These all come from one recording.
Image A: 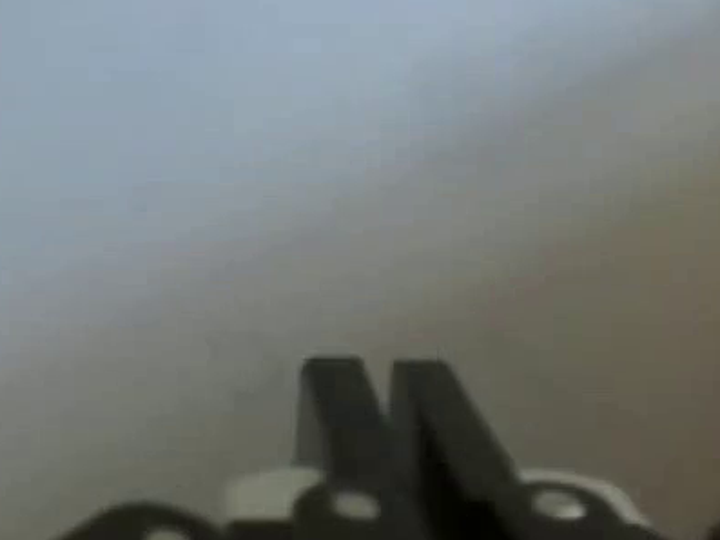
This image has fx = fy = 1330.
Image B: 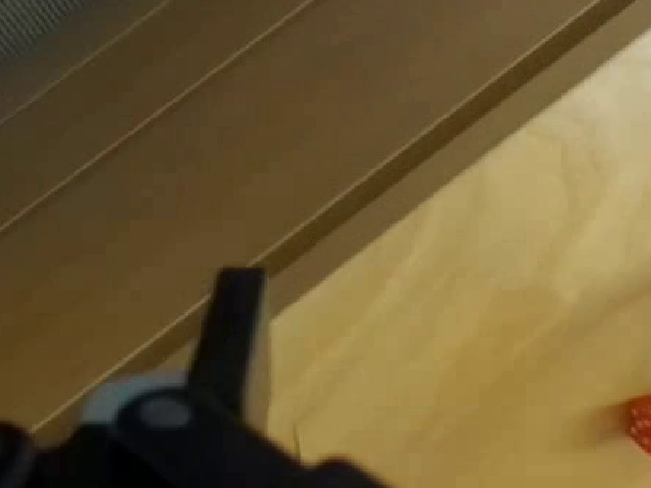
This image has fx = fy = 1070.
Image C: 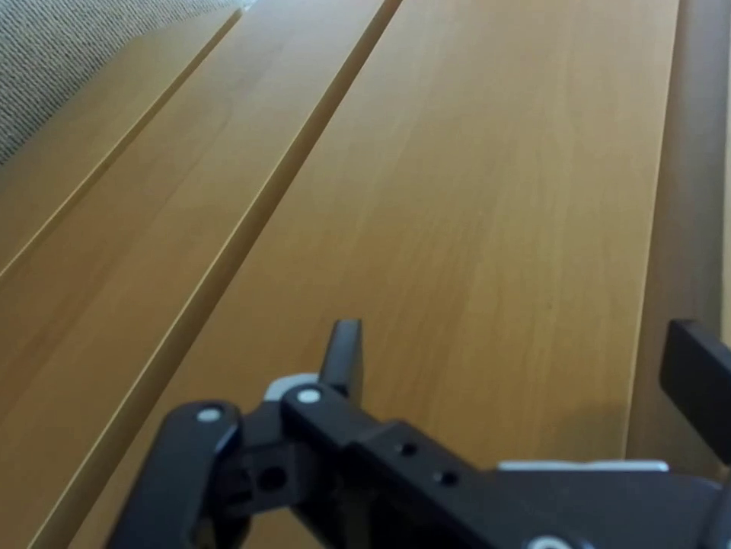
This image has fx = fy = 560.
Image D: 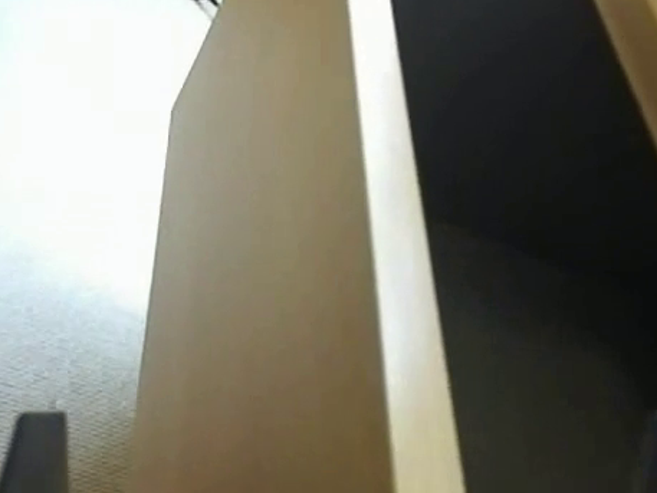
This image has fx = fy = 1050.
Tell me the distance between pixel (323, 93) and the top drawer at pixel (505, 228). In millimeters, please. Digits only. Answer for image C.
216
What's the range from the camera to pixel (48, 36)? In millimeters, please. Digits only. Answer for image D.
1555
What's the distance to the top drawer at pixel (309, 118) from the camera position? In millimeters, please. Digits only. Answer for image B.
436
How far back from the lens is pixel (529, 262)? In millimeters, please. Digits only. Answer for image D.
674
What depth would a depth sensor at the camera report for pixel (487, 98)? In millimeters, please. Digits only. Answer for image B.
359
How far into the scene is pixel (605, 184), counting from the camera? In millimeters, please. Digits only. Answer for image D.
645
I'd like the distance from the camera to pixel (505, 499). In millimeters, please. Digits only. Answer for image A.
134
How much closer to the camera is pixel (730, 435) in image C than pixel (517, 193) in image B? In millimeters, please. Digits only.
208
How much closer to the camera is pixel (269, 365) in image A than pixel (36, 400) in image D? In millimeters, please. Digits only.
686
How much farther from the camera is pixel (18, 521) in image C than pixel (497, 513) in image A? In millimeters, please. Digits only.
122
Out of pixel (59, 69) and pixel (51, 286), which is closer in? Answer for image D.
pixel (51, 286)
